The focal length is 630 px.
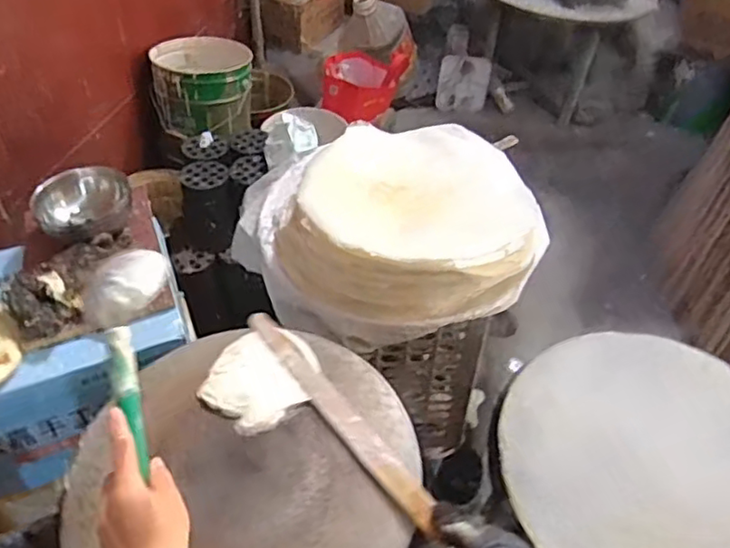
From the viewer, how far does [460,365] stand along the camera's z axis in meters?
1.147

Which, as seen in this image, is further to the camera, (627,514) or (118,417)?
(627,514)

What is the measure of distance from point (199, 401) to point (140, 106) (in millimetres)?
1400

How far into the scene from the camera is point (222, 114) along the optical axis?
6.165 ft

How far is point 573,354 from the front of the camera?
853 millimetres

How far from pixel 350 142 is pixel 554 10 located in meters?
1.927

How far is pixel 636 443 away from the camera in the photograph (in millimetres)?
782

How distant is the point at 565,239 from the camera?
242.4cm

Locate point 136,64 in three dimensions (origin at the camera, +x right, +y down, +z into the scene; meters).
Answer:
(-0.690, -0.636, 1.855)

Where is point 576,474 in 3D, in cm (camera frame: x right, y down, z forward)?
(24.4, 22.7, 74.5)

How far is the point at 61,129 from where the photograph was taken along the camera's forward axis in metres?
1.616

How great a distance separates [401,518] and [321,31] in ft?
7.635

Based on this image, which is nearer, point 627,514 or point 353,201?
point 627,514

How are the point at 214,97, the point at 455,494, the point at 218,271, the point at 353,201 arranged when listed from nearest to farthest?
the point at 353,201 → the point at 218,271 → the point at 455,494 → the point at 214,97

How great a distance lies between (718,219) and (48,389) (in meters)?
1.806

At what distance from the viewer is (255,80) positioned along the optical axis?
7.892ft

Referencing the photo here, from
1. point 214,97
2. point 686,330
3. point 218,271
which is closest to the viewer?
point 218,271

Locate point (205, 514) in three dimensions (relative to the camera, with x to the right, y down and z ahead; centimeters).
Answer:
(-16.7, 24.7, 68.8)

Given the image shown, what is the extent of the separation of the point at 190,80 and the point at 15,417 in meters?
1.197

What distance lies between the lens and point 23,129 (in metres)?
1.479

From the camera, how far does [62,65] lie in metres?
1.555

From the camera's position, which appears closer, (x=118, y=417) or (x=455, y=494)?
(x=118, y=417)

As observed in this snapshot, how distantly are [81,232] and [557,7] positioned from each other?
2.272 metres
